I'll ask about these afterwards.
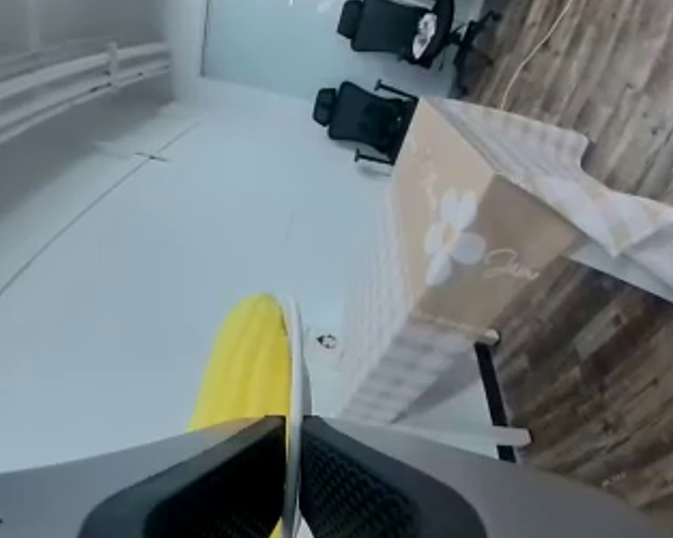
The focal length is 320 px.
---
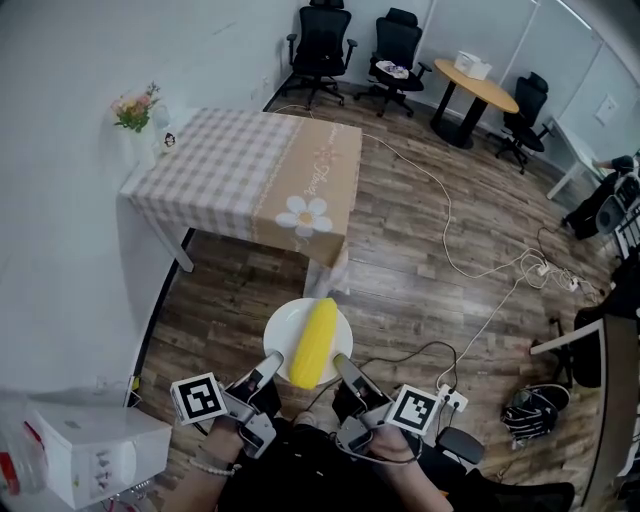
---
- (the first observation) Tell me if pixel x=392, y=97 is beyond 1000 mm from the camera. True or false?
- true
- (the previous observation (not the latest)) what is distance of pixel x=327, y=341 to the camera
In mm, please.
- approx. 1146 mm
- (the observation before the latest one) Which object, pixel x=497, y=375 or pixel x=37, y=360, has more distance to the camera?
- pixel x=497, y=375
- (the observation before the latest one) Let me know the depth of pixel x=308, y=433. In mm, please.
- approx. 97 mm
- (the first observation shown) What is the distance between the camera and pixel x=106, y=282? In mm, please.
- approx. 1161 mm
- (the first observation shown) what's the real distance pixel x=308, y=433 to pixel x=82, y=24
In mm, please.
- approx. 3521 mm
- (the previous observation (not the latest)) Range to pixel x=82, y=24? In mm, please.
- approx. 1859 mm
